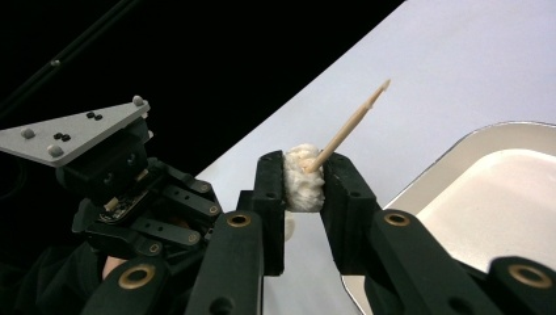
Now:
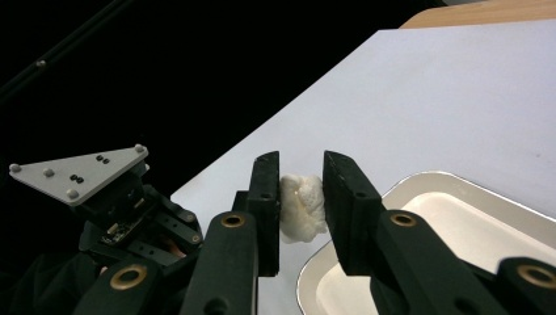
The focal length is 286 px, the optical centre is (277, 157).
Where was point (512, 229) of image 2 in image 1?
out of view
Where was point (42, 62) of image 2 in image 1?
[57, 61]
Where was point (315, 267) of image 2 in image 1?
hidden
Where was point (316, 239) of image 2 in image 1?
hidden
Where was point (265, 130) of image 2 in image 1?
[285, 112]
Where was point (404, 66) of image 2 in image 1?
[442, 28]
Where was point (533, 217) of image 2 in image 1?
out of view
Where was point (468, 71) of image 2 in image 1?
[529, 18]
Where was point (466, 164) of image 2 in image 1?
[548, 114]
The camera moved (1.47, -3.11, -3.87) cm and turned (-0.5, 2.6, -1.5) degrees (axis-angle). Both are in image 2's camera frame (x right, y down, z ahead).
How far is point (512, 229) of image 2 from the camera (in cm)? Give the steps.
Match in image 1: out of view, so can't triangulate
Estimated depth ≈ 17.8 cm
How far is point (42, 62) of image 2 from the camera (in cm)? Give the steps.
Match in image 1: (57, 61)
Lens distortion: small
With the camera's turn undone = (57, 61) rotated by (0.5, -2.6, 1.5) degrees = (38, 48)
Disparity in y = 48 - 62 = -14 px
Pixels from centre = 48 - 157 = -109 px
Depth = (focal length · move down - pixels from centre · move ahead) / disparity = (286 · (-3.11) - (-109) · (-3.87)) / (-14) = (-889.46 - 421.83) / (-14) = -1311.29 / (-14) = 93.7 cm
